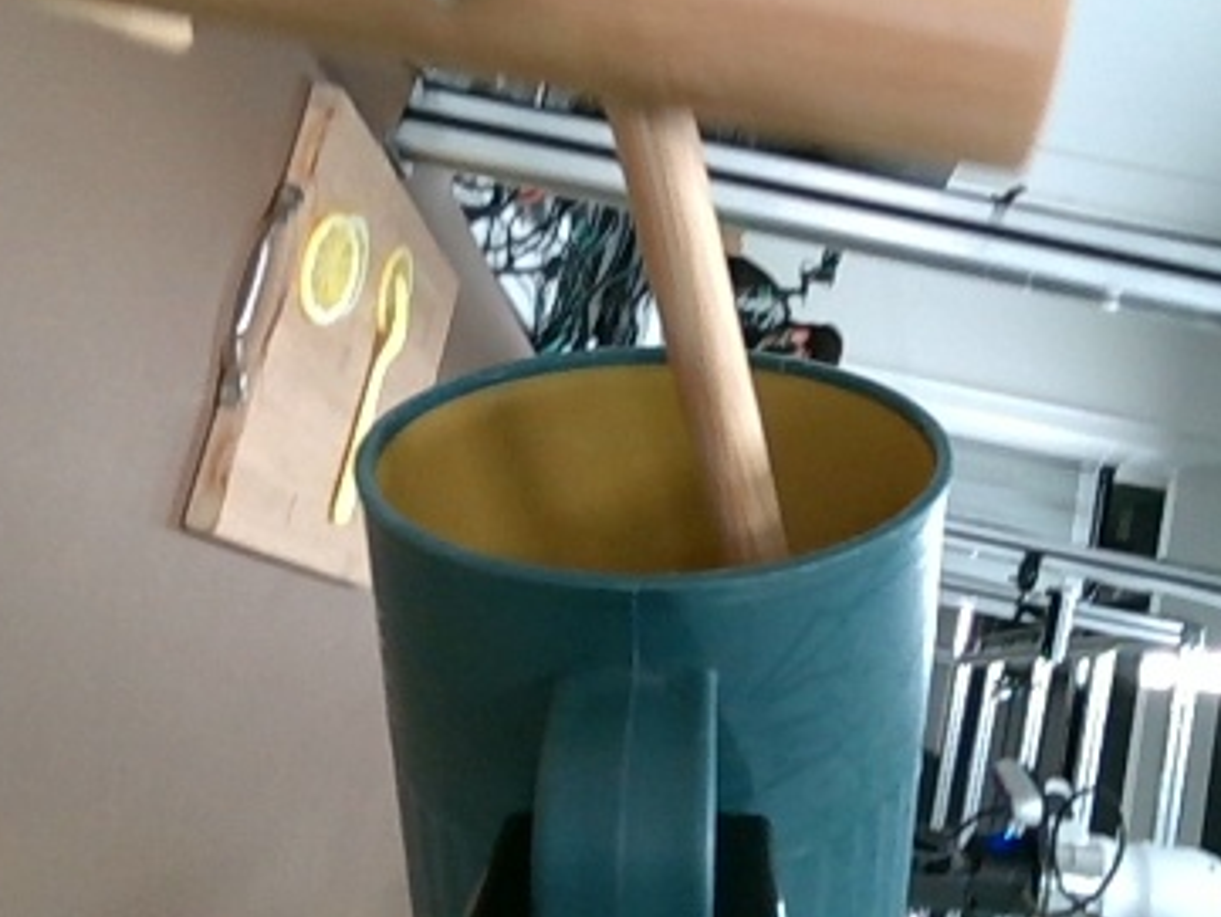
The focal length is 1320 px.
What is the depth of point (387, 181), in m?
0.78
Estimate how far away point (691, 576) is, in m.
0.14
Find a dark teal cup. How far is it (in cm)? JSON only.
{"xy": [620, 685], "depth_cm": 14.0}
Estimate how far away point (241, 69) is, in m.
0.61
